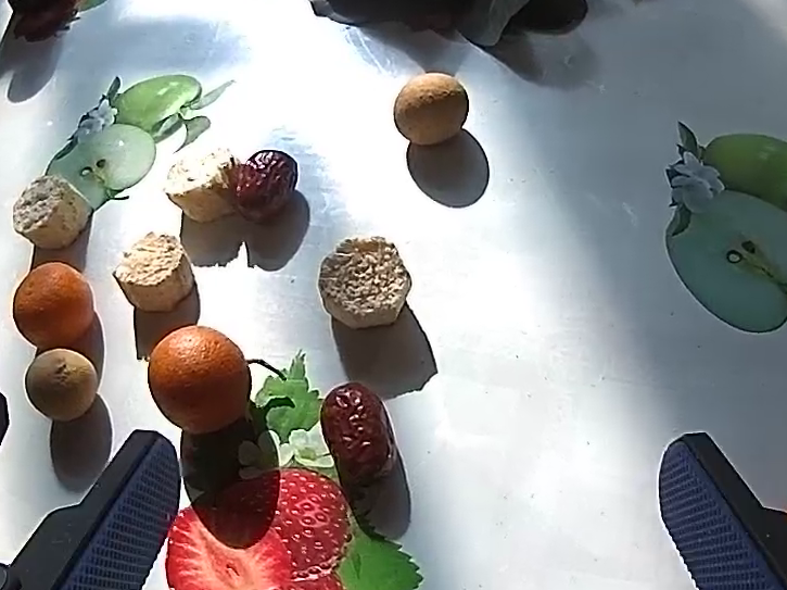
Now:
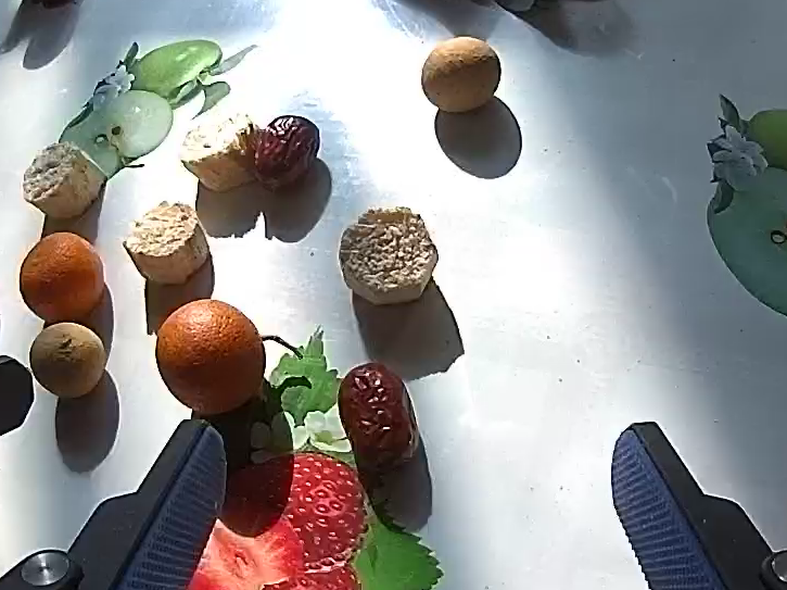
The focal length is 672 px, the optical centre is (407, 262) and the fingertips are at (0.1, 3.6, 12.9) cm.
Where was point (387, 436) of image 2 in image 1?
[367, 451]
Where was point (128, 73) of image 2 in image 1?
[111, 107]
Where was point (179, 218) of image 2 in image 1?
[166, 249]
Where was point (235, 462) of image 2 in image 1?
[220, 478]
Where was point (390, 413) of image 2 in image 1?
[369, 429]
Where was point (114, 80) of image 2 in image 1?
[97, 114]
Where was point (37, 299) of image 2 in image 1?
[30, 326]
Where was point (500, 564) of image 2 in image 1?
[478, 567]
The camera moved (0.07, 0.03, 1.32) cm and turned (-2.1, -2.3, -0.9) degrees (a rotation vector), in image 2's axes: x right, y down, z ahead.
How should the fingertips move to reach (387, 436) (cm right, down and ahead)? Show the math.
Same point in image 1: (367, 451)
Lens distortion: too large to triangulate
Depth ≈ 16.6 cm
Right of the camera = (x - centre x) × depth / focal length = (387 - 407) × 16.6 / 672 = -0.5 cm
Down from the camera = (y - centre y) × depth / focal length = (436 - 262) × 16.6 / 672 = 4.3 cm
From the fingertips = (right, down, depth) - fingertips = (-0.5, 4.3, 16.6) - (0.1, 3.6, 12.9) = (-0.6, 0.7, 3.7) cm
Between the fingers? no
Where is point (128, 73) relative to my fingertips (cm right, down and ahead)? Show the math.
Same point in image 1: (111, 107)
Lens distortion: too large to triangulate
Depth ≈ 29.2 cm
Right of the camera ≈ -13.3 cm
Down from the camera ≈ -9.0 cm
From the fingertips = (right, down, depth) - fingertips = (-13.3, -9.0, 29.2) - (0.1, 3.6, 12.9) = (-13.4, -12.6, 16.3) cm
Between the fingers? no
